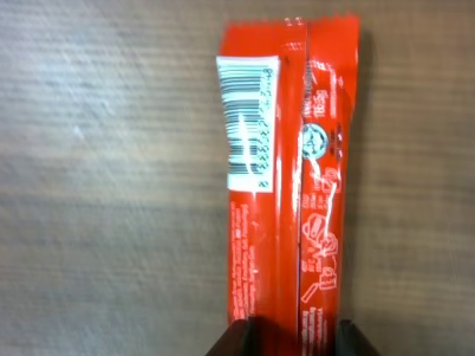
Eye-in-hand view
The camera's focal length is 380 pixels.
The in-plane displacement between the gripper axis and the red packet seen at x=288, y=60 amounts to 0.1 cm left and 6.3 cm up.
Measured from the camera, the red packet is 8.5 cm away.
